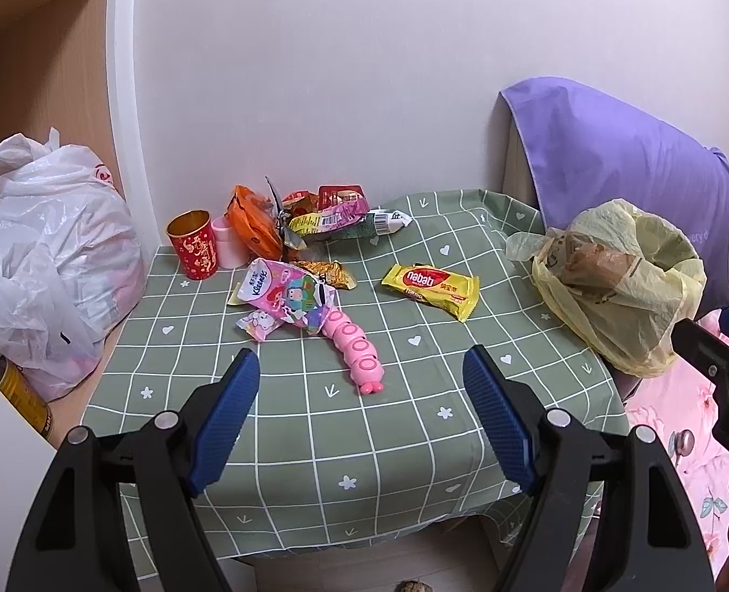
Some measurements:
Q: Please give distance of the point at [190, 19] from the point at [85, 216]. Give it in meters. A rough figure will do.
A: 0.31 m
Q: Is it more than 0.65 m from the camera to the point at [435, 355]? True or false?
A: False
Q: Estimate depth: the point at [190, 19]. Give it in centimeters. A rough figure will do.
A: 30 cm
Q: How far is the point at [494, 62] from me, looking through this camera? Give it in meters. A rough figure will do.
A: 0.42 m
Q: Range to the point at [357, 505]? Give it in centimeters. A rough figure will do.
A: 25 cm
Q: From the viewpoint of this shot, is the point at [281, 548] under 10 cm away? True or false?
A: False
